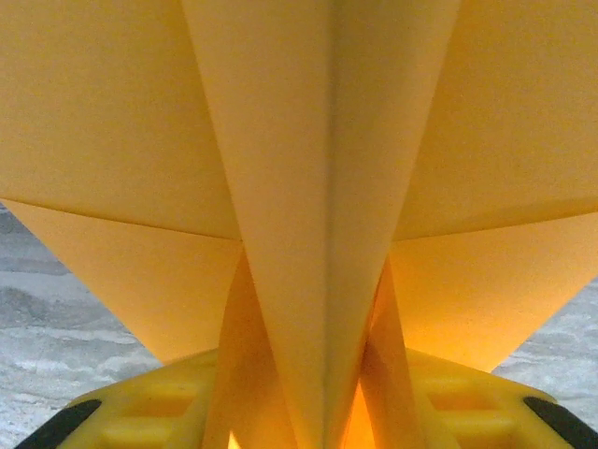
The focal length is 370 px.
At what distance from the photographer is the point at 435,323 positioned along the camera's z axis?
83 millimetres

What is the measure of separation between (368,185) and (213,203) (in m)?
0.033

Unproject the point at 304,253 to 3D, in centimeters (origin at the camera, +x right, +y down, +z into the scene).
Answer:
(0.0, 0.4, 5.8)

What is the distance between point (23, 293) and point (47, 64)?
55mm

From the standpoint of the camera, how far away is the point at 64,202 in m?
0.076

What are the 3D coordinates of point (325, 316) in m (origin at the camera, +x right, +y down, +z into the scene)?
(0.004, 0.015, 0.062)

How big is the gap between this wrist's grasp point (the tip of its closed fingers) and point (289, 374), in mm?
26

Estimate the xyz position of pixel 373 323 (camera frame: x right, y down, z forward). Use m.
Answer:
(0.014, 0.019, 0.073)

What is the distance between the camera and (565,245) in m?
0.077

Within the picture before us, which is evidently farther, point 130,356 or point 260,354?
point 130,356

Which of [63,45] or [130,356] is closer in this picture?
[63,45]

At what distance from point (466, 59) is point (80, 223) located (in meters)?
0.081

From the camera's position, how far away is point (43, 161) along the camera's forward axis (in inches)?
2.86

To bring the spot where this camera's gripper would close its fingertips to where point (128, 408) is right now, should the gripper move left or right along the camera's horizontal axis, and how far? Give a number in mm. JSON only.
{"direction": "left", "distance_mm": 31}

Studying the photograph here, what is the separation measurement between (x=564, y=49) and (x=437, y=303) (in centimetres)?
5.3

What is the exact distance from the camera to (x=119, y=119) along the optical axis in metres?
0.068

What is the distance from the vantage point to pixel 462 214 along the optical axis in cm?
7.4

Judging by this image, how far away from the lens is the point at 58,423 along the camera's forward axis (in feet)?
0.189

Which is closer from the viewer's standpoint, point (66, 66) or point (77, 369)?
point (66, 66)

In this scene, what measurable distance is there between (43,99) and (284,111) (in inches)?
1.90

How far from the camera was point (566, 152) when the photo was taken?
68 mm

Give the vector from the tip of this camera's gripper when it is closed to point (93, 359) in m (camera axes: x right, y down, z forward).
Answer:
(-0.055, -0.001, 0.000)

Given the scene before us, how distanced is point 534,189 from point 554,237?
1.3 centimetres

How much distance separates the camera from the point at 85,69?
6.4 cm
